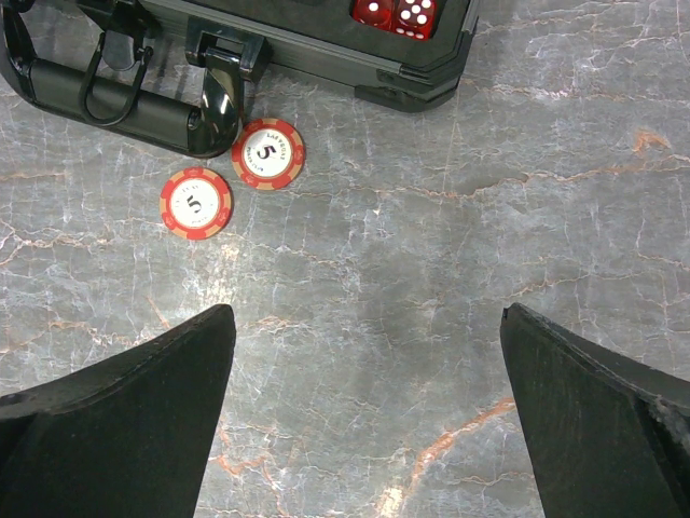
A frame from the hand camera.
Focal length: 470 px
Operator: distance camera the surface at [279, 325]
1. 0.031 meters
2. 0.063 meters
3. 0.127 meters
4. 0.254 meters
Robot: 4. 0.254 meters
Operator: Distance of the surface at [13, 77] from the lens?
1. 0.134 meters
2. 0.250 meters
3. 0.469 meters
4. 0.071 meters
Robot: 2. 0.250 meters
Operator: Distance of the surface at [521, 437] from the lens?
1. 0.241 meters
2. 0.446 meters
Robot: 1. 0.241 meters
Operator: What's the depth of the surface at [26, 168] in this frame?
1. 0.156 meters
2. 0.271 meters
Robot: 2. 0.271 meters
Operator: Could you check if the surface at [510, 65] is closer to the camera than 0.58 meters?
1. No
2. Yes
Robot: 2. Yes
